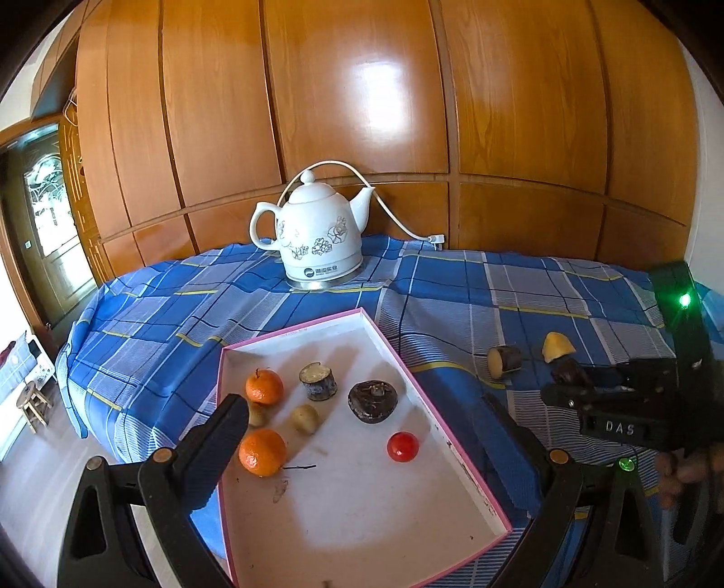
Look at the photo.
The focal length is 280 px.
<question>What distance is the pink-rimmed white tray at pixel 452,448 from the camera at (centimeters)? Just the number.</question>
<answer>19.1</answer>
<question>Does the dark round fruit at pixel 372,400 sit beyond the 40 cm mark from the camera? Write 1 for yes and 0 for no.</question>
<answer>0</answer>
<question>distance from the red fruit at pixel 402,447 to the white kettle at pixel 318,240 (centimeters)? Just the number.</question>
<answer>33.9</answer>
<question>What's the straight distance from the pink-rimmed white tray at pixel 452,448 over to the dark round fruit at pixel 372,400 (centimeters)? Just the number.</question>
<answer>8.3</answer>
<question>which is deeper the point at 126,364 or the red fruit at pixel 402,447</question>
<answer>point at 126,364</answer>
